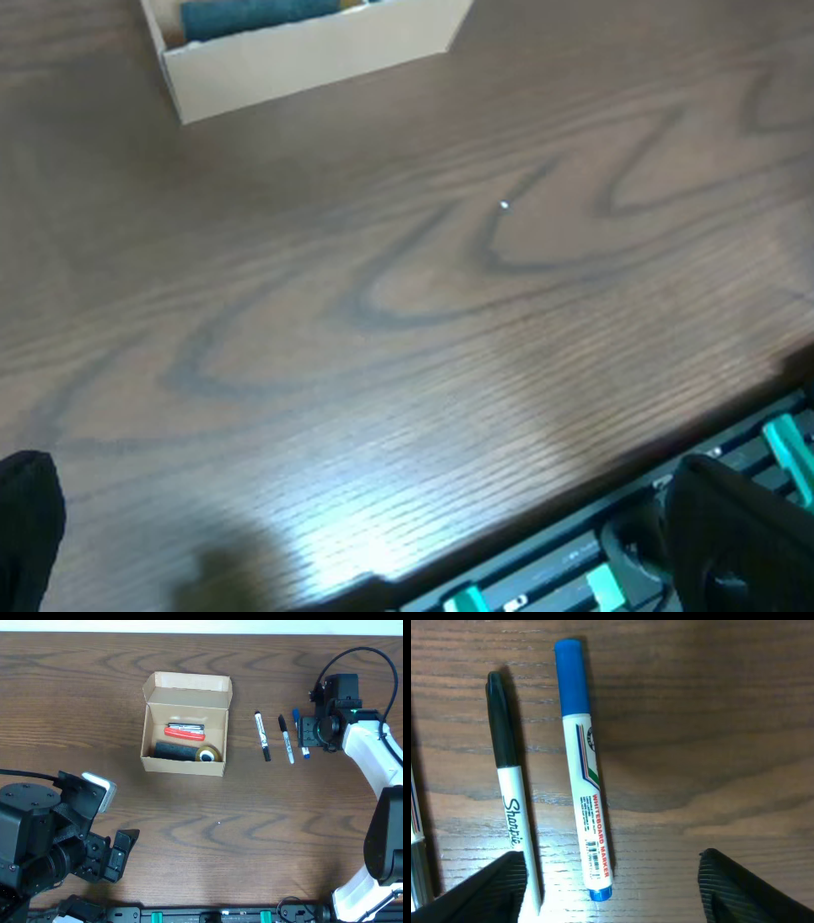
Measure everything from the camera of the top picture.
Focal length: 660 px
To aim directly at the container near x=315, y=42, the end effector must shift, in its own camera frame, up.
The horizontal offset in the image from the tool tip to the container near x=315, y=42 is 24 millimetres left.
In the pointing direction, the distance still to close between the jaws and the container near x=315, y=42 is 322 millimetres.
